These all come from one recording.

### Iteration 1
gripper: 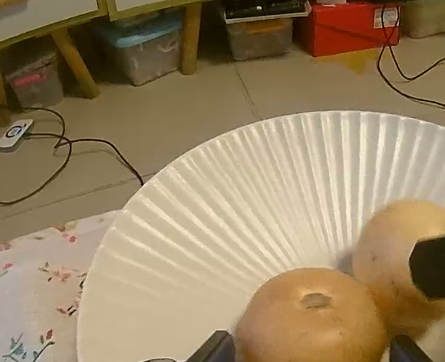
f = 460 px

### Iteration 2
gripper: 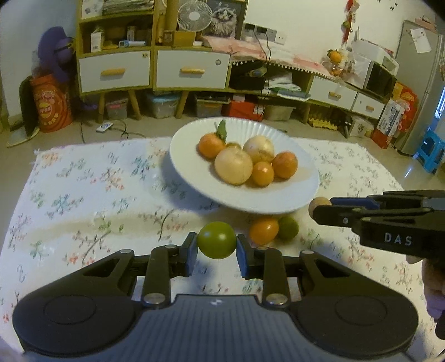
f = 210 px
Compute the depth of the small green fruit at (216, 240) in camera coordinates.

14.1 cm or so.

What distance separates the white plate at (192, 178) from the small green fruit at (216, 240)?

The distance is about 10.5 cm.

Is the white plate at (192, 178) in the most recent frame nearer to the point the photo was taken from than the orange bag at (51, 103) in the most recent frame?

Yes.

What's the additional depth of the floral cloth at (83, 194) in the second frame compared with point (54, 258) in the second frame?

Close to 6.5 cm.

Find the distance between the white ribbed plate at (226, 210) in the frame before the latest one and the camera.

Around 20.9 cm.

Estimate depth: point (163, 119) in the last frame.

That's 107.5 cm.

